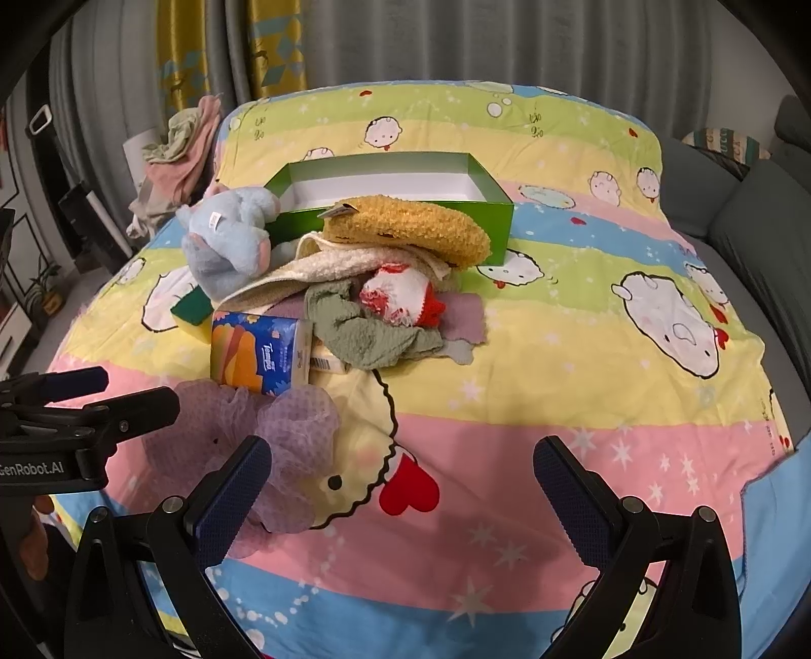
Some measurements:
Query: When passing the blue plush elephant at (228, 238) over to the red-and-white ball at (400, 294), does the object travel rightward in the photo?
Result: yes
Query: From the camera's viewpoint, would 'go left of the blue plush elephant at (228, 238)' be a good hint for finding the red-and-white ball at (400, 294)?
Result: no
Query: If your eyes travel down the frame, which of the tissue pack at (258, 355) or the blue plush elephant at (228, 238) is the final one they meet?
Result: the tissue pack
